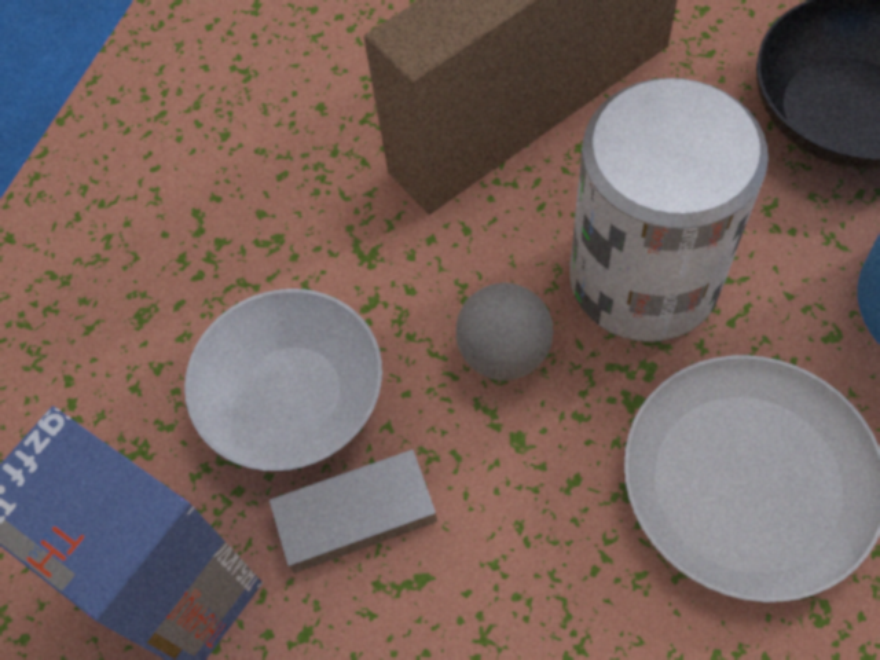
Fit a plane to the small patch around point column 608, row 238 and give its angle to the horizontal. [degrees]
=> 90
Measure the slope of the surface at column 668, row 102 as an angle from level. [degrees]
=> 0
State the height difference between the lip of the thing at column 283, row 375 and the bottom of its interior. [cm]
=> 1.9
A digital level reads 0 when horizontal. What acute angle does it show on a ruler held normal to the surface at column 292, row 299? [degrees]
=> 39
